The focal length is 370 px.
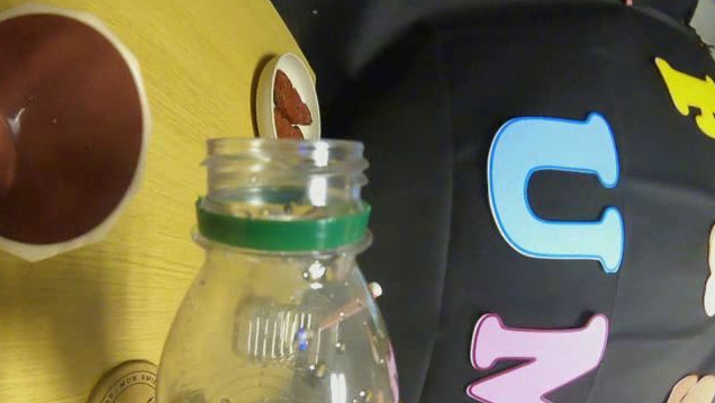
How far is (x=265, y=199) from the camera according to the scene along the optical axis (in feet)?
0.265

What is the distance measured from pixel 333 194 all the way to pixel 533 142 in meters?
0.649

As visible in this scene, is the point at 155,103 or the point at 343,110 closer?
the point at 155,103

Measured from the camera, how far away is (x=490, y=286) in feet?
1.907

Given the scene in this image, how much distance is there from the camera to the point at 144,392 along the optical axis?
22.1 centimetres

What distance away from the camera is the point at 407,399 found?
555mm

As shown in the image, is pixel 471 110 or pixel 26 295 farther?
pixel 471 110

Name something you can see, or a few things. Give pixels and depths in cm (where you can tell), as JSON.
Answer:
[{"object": "bottle", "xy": [279, 357], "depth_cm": 7.6}, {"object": "cup", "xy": [32, 132]}]

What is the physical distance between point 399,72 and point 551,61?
1.131 feet

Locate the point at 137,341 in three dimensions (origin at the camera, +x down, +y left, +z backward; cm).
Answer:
(12.6, 17.2, -23.4)

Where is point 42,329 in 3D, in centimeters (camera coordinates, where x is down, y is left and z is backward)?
(8.5, 18.9, -14.9)

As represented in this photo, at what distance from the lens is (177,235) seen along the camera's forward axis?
1.024 feet

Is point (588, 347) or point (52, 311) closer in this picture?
point (52, 311)

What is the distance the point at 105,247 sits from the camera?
8.69 inches

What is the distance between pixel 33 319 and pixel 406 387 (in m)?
0.582

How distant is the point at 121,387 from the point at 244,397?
22.0 centimetres

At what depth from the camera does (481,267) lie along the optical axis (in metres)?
0.592

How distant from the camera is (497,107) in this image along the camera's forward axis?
0.658 m
